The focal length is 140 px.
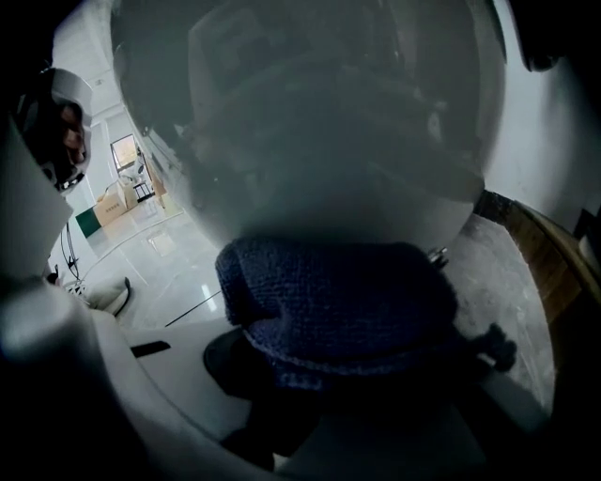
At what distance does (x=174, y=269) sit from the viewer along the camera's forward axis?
0.764 feet

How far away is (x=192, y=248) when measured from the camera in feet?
0.97

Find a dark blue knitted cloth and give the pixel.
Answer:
(337, 302)

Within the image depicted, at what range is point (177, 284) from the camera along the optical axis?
201 millimetres

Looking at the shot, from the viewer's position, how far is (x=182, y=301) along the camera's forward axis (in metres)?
0.18

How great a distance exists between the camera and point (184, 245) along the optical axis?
0.31 meters

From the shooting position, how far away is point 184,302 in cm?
18.2

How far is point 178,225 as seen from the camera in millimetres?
425
